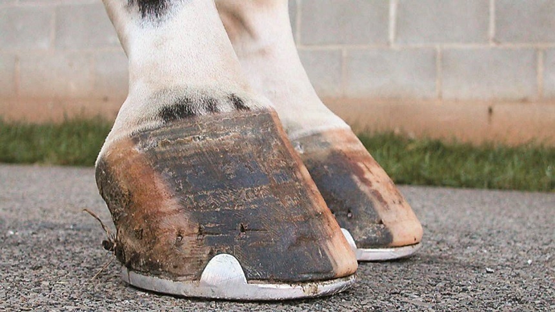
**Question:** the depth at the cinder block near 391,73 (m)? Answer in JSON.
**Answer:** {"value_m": 4.71}

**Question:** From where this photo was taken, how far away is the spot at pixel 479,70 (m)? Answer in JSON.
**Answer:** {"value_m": 4.53}

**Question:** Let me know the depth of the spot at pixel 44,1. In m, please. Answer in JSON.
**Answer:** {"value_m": 5.66}

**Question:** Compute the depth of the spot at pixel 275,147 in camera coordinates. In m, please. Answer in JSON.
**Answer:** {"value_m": 1.69}

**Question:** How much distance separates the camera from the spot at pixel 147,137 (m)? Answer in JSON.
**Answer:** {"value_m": 1.67}

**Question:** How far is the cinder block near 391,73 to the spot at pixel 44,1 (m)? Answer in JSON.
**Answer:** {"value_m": 1.98}

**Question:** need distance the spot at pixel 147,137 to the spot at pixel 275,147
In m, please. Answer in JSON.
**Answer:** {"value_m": 0.20}

